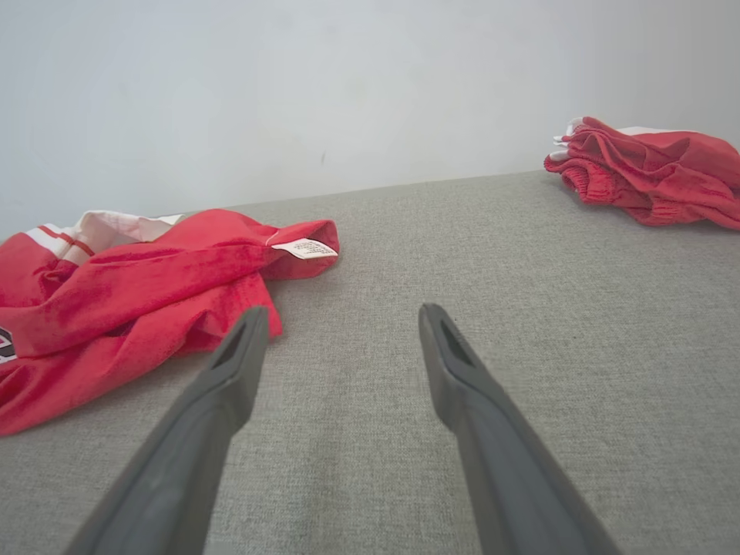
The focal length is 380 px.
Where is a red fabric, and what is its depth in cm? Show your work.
Location: (673, 176)
Opposite edges: (693, 221), (705, 135)
Apparent size = √((705 − 693)² + (221 − 135)²) = 87 px
Physical size ≈ 5.5 cm
Depth = focal length × physical size ÷ apparent size = 380 × 5.5 ÷ 87 = 24.0 cm
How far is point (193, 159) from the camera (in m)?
0.580
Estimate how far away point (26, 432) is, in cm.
20.2
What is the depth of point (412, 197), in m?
0.377
